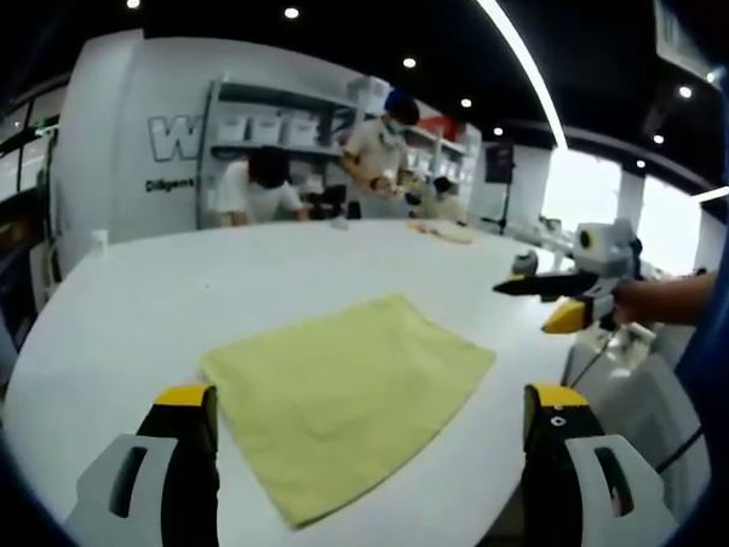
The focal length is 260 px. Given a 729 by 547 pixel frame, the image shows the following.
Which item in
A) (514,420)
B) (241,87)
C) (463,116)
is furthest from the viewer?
(463,116)

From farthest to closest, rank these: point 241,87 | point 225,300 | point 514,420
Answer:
point 241,87
point 225,300
point 514,420

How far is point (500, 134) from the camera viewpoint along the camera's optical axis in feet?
14.281

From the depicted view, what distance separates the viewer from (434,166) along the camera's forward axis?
3461 mm

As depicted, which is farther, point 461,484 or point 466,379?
point 466,379

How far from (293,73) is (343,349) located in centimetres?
310.8

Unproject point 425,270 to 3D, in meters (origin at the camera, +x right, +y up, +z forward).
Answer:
(0.183, 0.009, 0.757)

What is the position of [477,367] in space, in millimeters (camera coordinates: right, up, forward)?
(168, -140, 339)

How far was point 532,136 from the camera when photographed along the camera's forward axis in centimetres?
391.8

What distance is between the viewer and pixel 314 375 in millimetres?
295

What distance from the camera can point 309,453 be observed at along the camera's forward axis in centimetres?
19.0

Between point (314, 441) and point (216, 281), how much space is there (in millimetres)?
437

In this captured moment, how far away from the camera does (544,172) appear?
12.693 feet

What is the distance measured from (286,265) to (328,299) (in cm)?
21.8

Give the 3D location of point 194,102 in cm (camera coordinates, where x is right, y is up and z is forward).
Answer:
(-165.3, 165.6, 165.5)

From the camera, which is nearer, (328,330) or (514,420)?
(514,420)

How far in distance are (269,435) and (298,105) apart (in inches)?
113.66

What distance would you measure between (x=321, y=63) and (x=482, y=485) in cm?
356.6

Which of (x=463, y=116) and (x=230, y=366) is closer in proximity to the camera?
(x=230, y=366)

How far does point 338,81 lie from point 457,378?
11.314 ft

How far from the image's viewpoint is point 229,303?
1.402 ft

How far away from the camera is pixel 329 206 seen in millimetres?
2545

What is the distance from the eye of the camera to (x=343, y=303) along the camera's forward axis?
1.612ft
